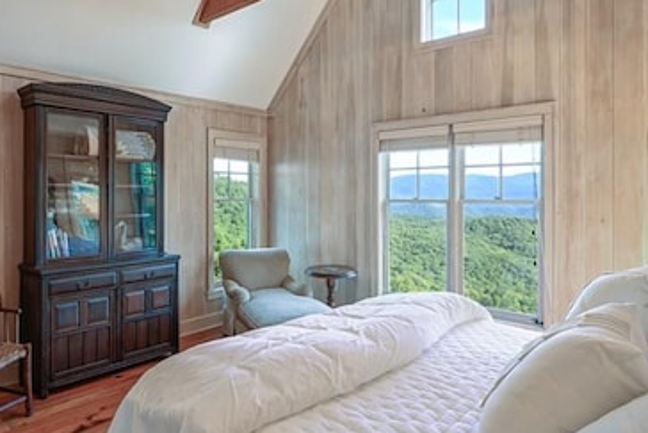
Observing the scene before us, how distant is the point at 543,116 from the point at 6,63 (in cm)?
380

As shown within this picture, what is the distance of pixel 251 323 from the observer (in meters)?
3.70

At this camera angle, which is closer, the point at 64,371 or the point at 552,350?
the point at 552,350

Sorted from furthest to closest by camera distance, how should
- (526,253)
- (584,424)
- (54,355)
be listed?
(526,253), (54,355), (584,424)

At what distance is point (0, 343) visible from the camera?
2.86 meters

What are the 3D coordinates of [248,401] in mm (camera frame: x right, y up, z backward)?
(-234, -547, -1414)

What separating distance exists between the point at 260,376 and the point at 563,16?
3155mm

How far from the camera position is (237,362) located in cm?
162

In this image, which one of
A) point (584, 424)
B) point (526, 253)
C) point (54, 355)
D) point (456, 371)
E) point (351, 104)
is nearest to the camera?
point (584, 424)

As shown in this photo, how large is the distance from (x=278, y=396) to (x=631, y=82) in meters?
2.99

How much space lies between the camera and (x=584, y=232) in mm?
3358

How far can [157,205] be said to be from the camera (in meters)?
3.84

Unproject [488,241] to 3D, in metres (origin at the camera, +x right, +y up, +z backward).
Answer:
(1.23, -0.18, -3.81)

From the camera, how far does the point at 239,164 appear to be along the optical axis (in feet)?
16.2

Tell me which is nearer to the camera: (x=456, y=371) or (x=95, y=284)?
(x=456, y=371)

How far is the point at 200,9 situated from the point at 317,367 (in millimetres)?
3211

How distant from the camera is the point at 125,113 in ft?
11.5

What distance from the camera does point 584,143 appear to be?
3318mm

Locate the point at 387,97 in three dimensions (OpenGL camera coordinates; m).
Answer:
(0.52, 1.05, -4.15)

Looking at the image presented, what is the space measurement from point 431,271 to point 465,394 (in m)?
2.40

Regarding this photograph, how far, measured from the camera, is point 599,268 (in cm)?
334

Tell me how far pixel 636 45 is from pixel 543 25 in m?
0.56

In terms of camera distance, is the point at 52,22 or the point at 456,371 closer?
the point at 456,371
